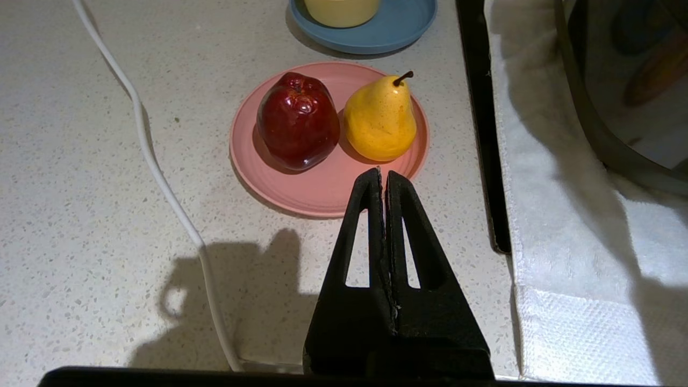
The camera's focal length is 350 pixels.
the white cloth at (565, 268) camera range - 11.9 inches.
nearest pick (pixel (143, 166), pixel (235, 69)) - Pixel (143, 166).
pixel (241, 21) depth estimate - 18.8 inches.
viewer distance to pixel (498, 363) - 10.6 inches.
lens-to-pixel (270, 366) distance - 10.6 inches.
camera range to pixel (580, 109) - 13.6 inches.
